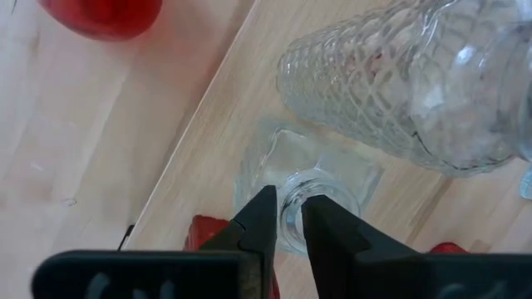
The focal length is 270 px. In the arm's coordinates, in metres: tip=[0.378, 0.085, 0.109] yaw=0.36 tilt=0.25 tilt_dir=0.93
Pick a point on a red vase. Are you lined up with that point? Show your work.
Red vase: at (105, 20)
Going straight down, the gripper lands at: (260, 157)
Offset right in the picture ~ -0.083 m
Offset up in the picture ~ 0.080 m
Picture right, in the arm's axes = (cos(yaw), sin(yaw)) = (cos(0.36), sin(0.36)) = (0.936, 0.352)
Picture up, in the arm's axes = (-sin(yaw), cos(yaw)) = (-0.352, 0.936)
Move = offset right * picture right + offset up * picture up = -0.083 * (0.936, 0.352) + 0.080 * (-0.352, 0.936) = (-0.106, 0.046) m
Target = tip + move = (0.378, 0.085) + (-0.106, 0.046) = (0.272, 0.131) m
Length of the move = sqrt((-0.106)**2 + 0.046**2) = 0.116 m
Lined up (within 0.02 m)? 0.116 >= 0.02, so no
